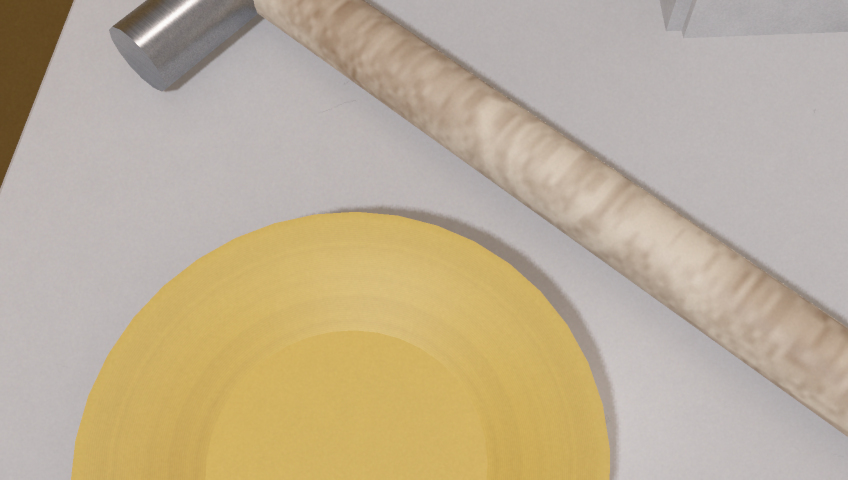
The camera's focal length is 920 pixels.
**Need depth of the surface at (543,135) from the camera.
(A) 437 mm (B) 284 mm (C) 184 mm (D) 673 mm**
B

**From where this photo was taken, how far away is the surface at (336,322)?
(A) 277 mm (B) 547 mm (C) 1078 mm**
A

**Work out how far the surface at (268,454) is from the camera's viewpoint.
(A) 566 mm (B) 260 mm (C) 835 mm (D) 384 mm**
B

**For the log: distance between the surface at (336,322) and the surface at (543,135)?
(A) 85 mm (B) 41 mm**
A

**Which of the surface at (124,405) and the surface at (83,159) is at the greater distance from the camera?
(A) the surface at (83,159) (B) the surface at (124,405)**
A

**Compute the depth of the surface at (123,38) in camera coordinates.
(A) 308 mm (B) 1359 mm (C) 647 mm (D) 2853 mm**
A

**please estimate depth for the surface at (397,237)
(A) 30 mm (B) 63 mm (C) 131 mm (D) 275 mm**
D

